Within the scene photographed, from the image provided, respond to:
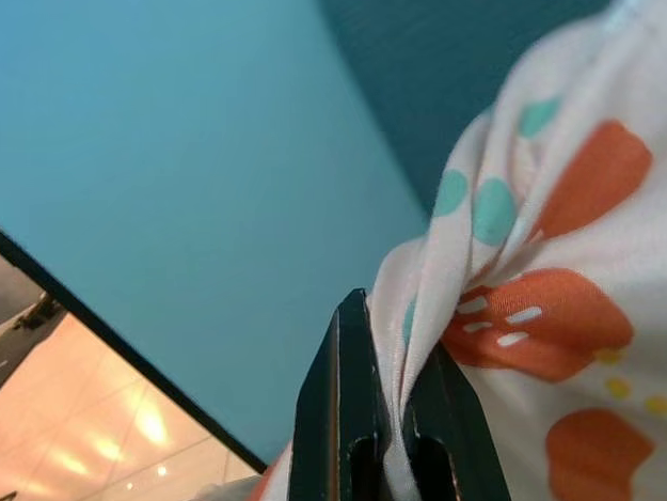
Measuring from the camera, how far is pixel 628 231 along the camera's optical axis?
0.258 feet

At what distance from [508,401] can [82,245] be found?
456mm

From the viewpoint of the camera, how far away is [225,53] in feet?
1.25

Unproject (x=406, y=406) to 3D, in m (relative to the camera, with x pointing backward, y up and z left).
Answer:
(-0.071, -0.026, -0.012)

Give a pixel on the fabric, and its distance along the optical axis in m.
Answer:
(507, 316), 0.091 m

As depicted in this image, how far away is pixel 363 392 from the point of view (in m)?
0.07

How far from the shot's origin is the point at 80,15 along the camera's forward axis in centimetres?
36.1

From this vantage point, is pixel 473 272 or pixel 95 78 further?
pixel 95 78

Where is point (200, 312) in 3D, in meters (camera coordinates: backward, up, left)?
(-0.489, -0.070, 0.150)

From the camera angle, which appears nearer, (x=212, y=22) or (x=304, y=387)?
(x=304, y=387)

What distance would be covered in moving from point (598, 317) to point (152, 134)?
408 mm

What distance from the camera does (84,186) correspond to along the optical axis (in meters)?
0.42

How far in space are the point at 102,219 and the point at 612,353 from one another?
45.3 cm

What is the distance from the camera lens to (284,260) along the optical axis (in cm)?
46.5

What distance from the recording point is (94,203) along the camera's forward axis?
1.394ft

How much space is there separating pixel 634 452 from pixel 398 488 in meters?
0.07

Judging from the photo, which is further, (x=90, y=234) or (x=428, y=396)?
(x=90, y=234)

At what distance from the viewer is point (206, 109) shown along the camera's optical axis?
399mm
